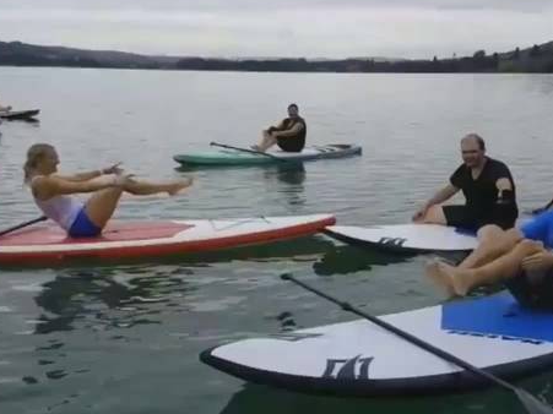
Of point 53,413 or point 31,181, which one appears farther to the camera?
point 31,181

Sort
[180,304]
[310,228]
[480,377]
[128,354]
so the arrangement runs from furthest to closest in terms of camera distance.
[310,228] > [180,304] > [128,354] > [480,377]

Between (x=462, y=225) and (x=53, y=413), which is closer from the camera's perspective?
(x=53, y=413)

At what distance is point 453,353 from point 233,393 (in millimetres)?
1691

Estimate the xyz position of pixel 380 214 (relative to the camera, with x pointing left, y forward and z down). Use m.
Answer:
(-1.77, 15.85, 0.14)

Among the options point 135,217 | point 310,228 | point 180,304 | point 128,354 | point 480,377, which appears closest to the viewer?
point 480,377

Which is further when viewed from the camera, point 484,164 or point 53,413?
point 484,164

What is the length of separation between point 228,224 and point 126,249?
1.51 metres

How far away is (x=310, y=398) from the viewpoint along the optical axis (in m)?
6.84

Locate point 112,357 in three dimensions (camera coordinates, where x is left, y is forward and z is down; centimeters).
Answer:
(140, 808, 128)

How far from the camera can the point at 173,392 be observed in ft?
23.8

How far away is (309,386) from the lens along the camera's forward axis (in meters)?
6.38

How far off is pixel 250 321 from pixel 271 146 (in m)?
13.9

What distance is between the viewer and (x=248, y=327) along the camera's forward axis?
8.98 meters

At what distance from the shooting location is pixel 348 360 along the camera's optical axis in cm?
660

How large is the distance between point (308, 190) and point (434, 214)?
23.6ft

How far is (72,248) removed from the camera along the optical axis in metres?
10.9

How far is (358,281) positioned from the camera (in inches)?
420

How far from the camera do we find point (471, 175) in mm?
10880

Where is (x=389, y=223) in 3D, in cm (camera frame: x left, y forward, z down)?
(-180, 1491, 26)

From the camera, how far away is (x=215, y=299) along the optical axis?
390 inches

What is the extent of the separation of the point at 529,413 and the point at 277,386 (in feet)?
5.99

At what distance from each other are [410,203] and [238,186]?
3721 millimetres
